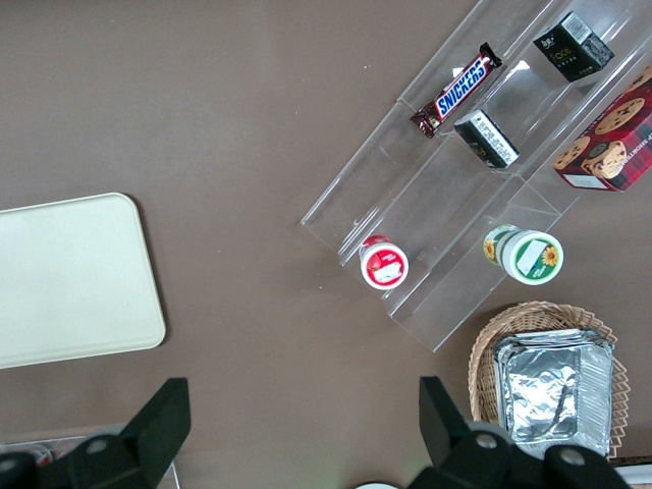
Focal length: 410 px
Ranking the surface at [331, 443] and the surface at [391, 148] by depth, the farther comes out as the surface at [331, 443].
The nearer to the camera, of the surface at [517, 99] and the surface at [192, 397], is the surface at [517, 99].
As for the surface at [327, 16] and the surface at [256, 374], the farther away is the surface at [256, 374].
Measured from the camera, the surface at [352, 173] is 0.60 m away.
